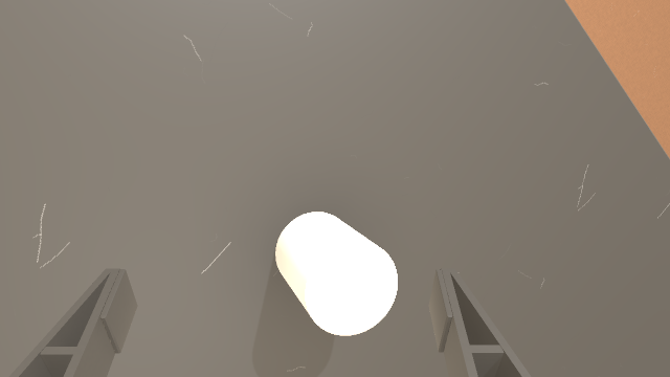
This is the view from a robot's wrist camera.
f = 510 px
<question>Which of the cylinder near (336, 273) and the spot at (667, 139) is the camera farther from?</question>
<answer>The spot at (667, 139).</answer>
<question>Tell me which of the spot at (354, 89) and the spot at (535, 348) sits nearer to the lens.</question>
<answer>The spot at (354, 89).</answer>
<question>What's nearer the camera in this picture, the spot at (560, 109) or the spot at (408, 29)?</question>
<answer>The spot at (408, 29).</answer>
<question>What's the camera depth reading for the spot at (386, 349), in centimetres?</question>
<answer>26.3 cm.</answer>
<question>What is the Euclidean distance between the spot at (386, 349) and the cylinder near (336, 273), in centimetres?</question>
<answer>9.4 cm.</answer>
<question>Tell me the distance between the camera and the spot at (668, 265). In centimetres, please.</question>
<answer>32.1 cm.</answer>
